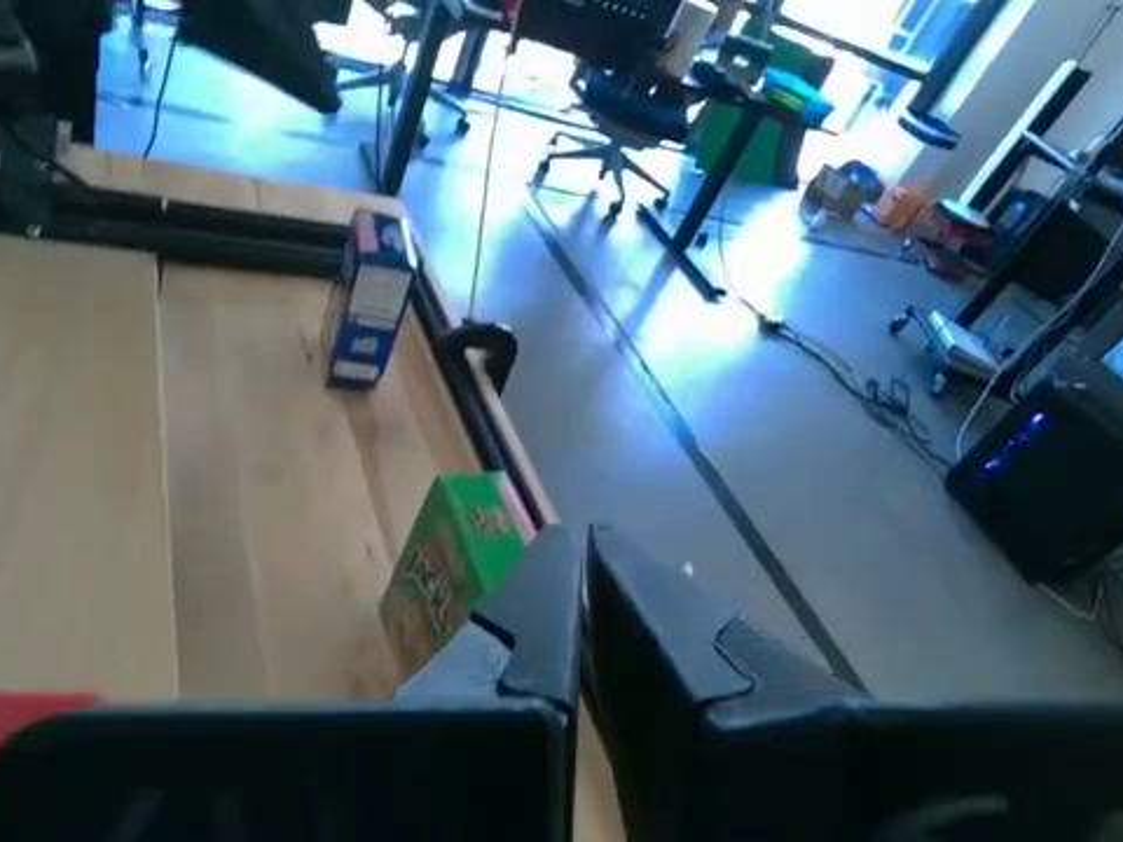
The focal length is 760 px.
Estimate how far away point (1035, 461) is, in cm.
259.2
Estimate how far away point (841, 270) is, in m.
4.326
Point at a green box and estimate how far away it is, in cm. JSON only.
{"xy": [471, 527], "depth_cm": 37.8}
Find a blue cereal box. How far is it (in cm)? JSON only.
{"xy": [377, 270], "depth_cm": 55.6}
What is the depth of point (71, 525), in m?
0.272
